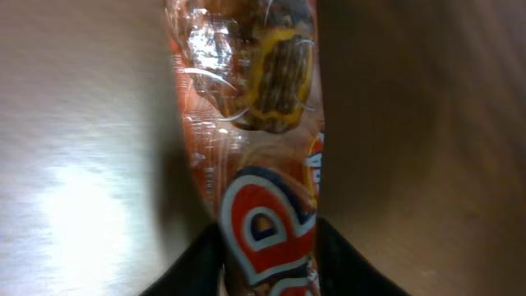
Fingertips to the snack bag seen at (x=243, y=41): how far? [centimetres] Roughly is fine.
7 centimetres
